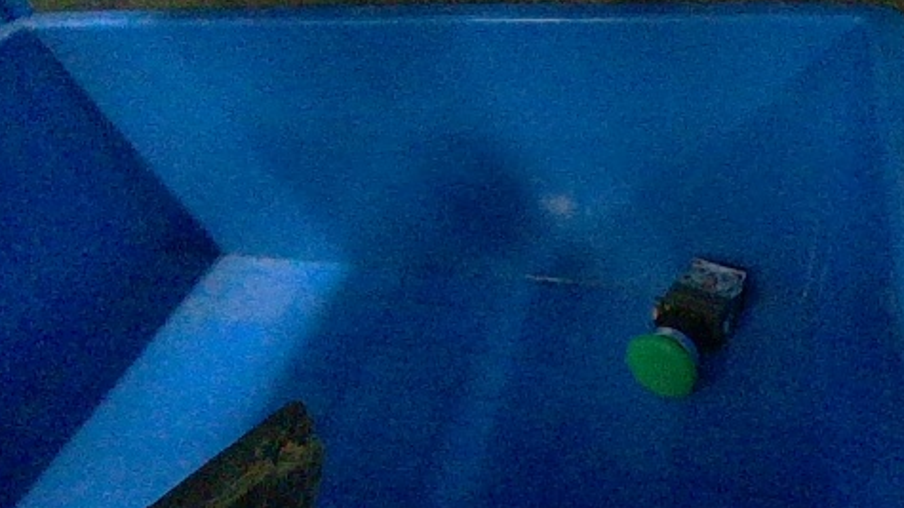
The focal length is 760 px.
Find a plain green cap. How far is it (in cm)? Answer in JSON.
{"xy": [661, 366], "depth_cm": 35.5}
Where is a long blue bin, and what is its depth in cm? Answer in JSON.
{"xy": [446, 204], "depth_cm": 41.6}
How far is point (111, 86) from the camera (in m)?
0.419
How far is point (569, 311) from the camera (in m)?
0.415
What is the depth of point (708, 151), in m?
0.347
